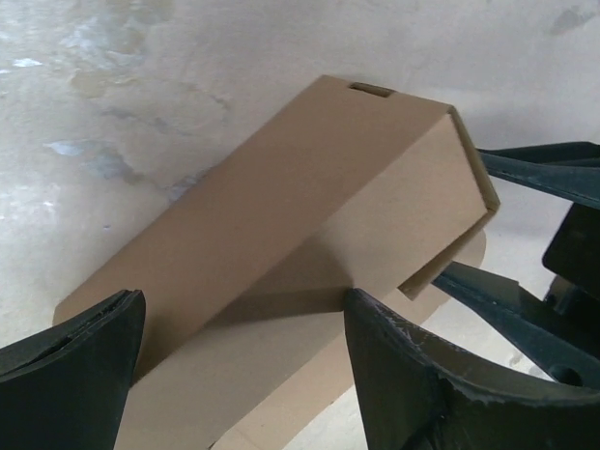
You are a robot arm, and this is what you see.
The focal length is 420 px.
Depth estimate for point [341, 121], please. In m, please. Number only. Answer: 0.168
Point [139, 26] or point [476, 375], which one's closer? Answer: point [476, 375]
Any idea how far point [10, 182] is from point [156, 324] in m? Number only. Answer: 0.094
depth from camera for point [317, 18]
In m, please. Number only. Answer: 0.195
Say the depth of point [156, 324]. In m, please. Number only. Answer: 0.146
